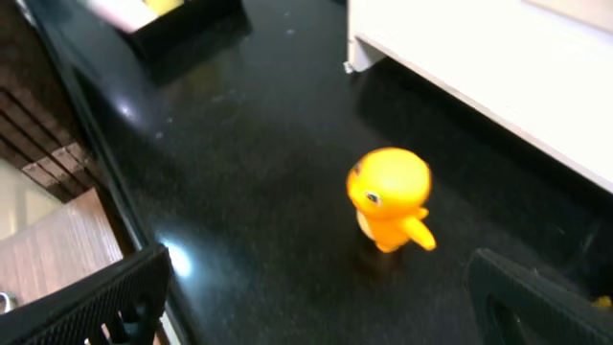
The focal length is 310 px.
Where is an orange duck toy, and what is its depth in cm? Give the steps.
Pixel: (388, 180)
Edges: (354, 203), (426, 197)
Apparent size = √((426 − 354)² + (203 − 197)²) = 72 px
Actual size ≈ 6.1 cm
Depth = focal length × actual size / apparent size = 310 × 6.1 / 72 = 26.3 cm
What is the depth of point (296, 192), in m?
0.411
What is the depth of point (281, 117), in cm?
49.2
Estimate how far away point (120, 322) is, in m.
0.081
